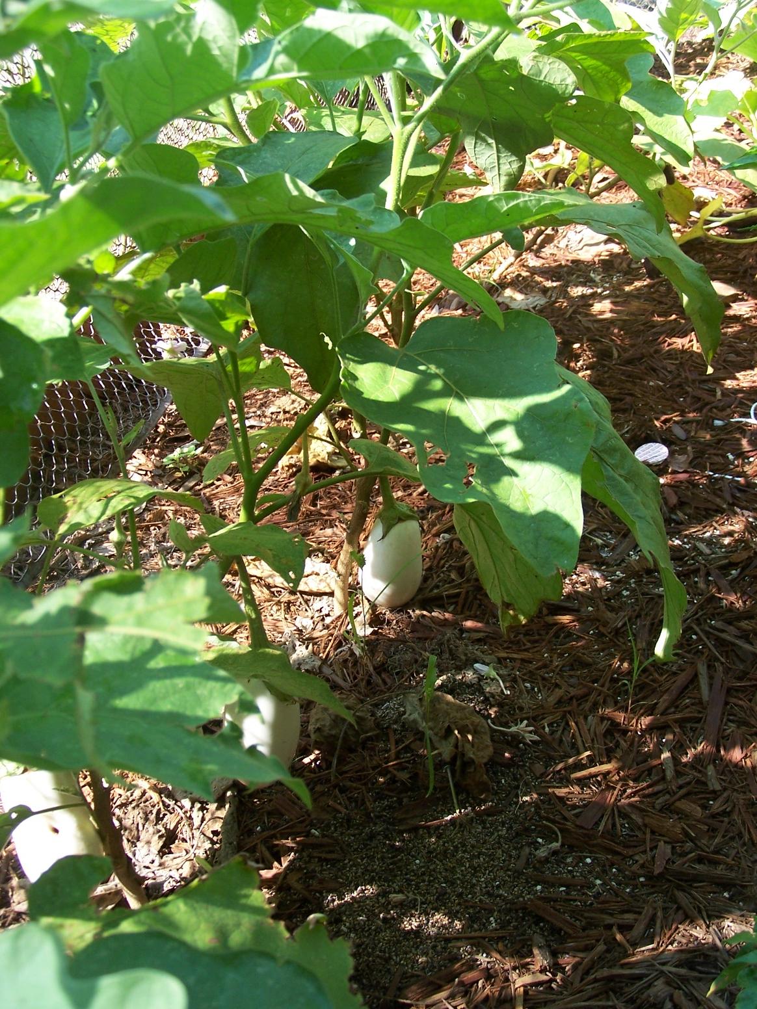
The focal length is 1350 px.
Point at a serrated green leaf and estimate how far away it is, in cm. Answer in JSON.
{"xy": [599, 222], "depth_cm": 115.9}
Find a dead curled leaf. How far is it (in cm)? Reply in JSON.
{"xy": [455, 738], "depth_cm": 116.6}
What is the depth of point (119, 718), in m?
0.73
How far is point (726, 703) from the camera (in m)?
1.25
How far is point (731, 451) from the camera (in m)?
1.52
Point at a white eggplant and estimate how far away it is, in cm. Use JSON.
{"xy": [391, 563], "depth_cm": 130.4}
